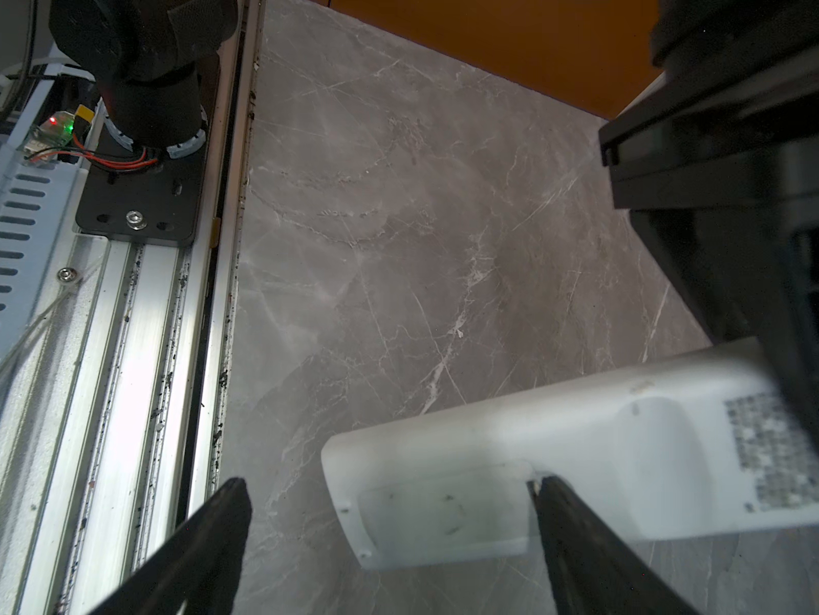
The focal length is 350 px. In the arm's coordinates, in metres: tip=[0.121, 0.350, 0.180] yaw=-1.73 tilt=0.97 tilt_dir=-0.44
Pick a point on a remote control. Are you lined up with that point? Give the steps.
Remote control: at (584, 442)
Where the gripper would land if lowered straight down: (367, 491)
Gap right in the picture ~ 0.049 m
Gap up in the picture ~ 0.012 m
Picture right, in the arm's axes = (cos(yaw), sin(yaw)) = (cos(-1.73), sin(-1.73)) = (-0.159, -0.987)
Picture up, in the arm's axes = (-sin(yaw), cos(yaw)) = (0.987, -0.159)
Move = gap right * picture right + gap up * picture up = 0.049 * (-0.159, -0.987) + 0.012 * (0.987, -0.159) = (0.004, -0.050) m
New position = tip + move = (0.121, 0.350) + (0.004, -0.050) = (0.125, 0.300) m
Distance to move = sqrt(0.004**2 + (-0.050)**2) = 0.050 m
Lined up (within 0.02 m)? 0.050 >= 0.02, so no
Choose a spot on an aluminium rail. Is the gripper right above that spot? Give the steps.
Aluminium rail: at (132, 373)
Where the gripper would land if lowered straight down: (367, 491)
Gap right in the picture ~ -0.114 m
Gap up in the picture ~ 0.061 m
Picture right, in the arm's axes = (cos(yaw), sin(yaw)) = (cos(-1.73), sin(-1.73)) = (-0.159, -0.987)
Picture up, in the arm's axes = (-sin(yaw), cos(yaw)) = (0.987, -0.159)
Move = gap right * picture right + gap up * picture up = -0.114 * (-0.159, -0.987) + 0.061 * (0.987, -0.159) = (0.078, 0.103) m
New position = tip + move = (0.121, 0.350) + (0.078, 0.103) = (0.199, 0.453) m
Distance to move = sqrt(0.078**2 + 0.103**2) = 0.129 m
Lined up (within 0.02 m)? 0.129 >= 0.02, so no
